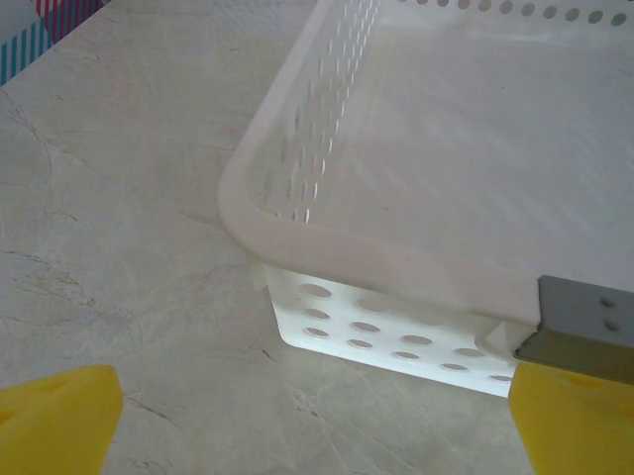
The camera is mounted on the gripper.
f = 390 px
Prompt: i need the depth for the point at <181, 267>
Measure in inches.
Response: Approximately 6.6 inches.

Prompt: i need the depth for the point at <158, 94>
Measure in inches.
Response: Approximately 9.7 inches.

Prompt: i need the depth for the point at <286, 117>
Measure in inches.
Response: Approximately 4.3 inches.

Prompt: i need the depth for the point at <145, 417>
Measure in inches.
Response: Approximately 5.2 inches.

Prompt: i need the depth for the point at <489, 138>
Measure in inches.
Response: Approximately 8.6 inches.

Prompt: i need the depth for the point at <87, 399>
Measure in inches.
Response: Approximately 3.2 inches.

